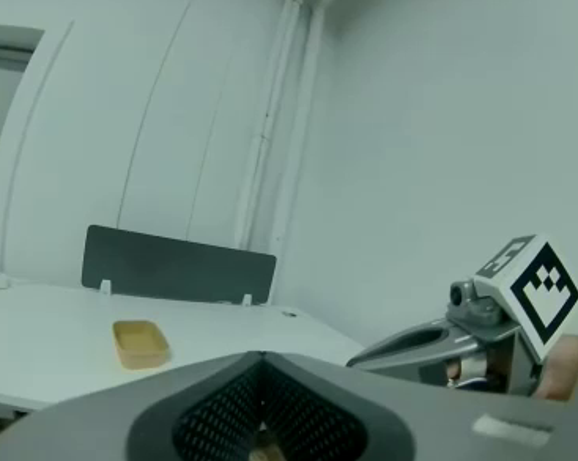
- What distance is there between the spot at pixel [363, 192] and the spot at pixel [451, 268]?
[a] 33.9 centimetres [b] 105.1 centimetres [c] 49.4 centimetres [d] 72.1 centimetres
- c
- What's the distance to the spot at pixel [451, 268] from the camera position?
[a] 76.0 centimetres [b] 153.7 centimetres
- a
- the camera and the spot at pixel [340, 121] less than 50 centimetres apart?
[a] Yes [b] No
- b
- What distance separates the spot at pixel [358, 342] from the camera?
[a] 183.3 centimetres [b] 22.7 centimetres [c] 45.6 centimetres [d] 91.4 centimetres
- d
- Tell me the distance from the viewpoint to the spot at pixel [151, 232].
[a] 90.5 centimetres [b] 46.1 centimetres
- a
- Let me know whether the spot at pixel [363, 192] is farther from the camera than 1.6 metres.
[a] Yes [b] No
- b
